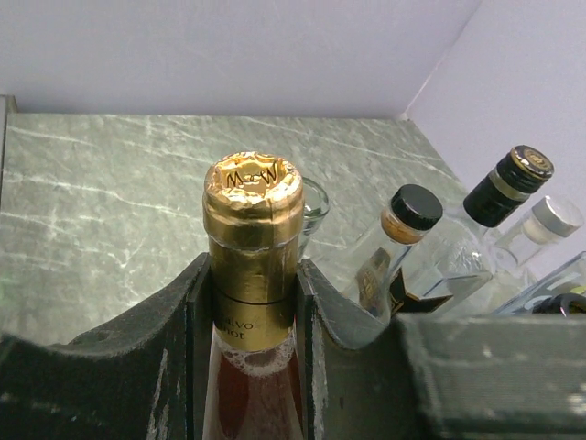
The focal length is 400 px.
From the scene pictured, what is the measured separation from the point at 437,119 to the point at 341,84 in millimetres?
208

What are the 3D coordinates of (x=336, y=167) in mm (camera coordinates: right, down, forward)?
(69, -85, 645)

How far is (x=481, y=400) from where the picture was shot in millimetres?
31

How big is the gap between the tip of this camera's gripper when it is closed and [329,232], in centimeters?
40.5

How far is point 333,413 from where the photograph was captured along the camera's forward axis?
0.07 metres

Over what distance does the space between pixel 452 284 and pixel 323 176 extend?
34.5 cm

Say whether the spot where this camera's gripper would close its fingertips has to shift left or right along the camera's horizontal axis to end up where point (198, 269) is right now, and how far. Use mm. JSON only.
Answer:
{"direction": "left", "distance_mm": 18}

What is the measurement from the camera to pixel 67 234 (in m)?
0.42

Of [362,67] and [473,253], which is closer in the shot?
[473,253]

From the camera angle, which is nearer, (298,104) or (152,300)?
(152,300)

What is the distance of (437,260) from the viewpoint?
0.30 metres

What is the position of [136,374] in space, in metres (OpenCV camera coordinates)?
(-0.025, 0.025, 0.063)

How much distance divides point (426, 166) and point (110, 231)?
0.54 m

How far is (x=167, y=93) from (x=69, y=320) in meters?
0.37

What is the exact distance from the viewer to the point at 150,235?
17.94 inches

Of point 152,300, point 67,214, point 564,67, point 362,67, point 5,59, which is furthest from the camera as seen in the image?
point 362,67

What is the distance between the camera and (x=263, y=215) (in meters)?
0.10

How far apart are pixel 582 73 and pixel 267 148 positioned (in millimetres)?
454

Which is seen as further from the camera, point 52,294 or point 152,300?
point 52,294

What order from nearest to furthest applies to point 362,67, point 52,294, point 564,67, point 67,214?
1. point 52,294
2. point 67,214
3. point 564,67
4. point 362,67

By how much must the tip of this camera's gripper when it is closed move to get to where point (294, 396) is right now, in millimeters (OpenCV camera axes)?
(13, 45, -8)

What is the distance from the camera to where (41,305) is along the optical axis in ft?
1.21

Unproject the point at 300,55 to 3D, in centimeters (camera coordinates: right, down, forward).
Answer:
(1.2, -26.4, 63.7)

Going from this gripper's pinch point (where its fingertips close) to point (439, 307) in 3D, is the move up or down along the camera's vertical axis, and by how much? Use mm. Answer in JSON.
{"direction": "down", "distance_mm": 53}

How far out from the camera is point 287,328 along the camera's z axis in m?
0.13

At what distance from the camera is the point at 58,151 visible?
1.602ft

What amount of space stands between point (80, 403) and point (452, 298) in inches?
12.41
